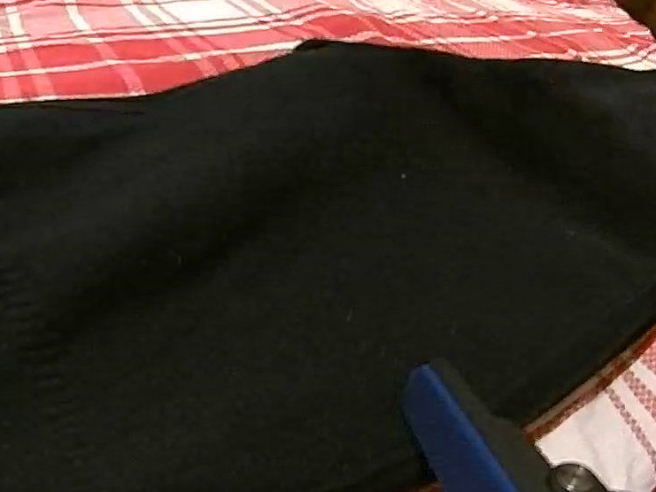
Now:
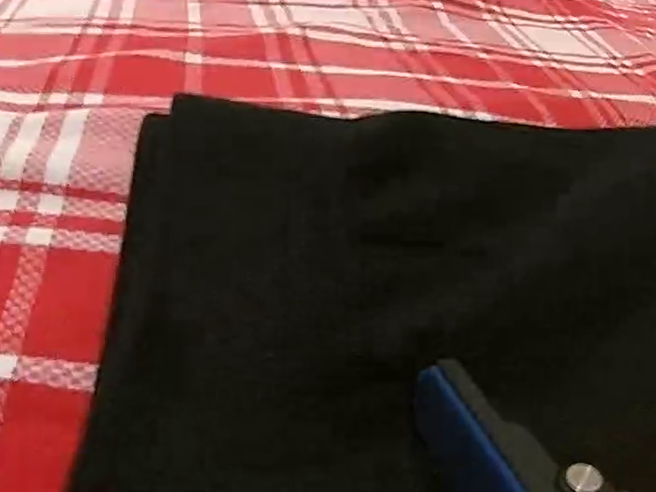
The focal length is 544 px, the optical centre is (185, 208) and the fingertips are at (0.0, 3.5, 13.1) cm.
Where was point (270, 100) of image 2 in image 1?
out of view
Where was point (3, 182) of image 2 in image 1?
out of view
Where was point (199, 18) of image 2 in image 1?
out of view
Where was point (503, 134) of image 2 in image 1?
[13, 111]
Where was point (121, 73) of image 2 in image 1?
out of view
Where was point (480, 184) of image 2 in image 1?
out of view
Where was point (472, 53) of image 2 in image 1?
[84, 40]
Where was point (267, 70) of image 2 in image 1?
out of view
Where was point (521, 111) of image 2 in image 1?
[103, 86]
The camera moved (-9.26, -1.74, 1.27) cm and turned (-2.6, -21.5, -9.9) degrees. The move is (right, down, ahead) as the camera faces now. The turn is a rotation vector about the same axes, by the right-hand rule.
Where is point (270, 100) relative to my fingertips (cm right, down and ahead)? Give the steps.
Same point in image 1: out of view, so can't triangulate
Depth ≈ 20.8 cm
Right of the camera = (x − centre x) × depth / focal length = (270 − 185) × 20.8 / 544 = 3.2 cm
Down from the camera = (y − centre y) × depth / focal length = (100 − 208) × 20.8 / 544 = -4.1 cm
Offset = (right, down, depth) − fingertips = (3.2, -4.1, 20.8) − (0.0, 3.5, 13.1) = (3.2, -7.6, 7.7) cm
Would the fingertips close on that exact spot? no
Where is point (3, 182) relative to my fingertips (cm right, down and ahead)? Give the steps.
Same point in image 1: out of view, so can't triangulate
Depth ≈ 15.8 cm
Right of the camera ≈ -5.5 cm
Down from the camera ≈ -0.8 cm
Offset = (right, down, depth) − fingertips = (-5.5, -0.8, 15.8) − (0.0, 3.5, 13.1) = (-5.5, -4.3, 2.7) cm
Would the fingertips close on that exact spot? no
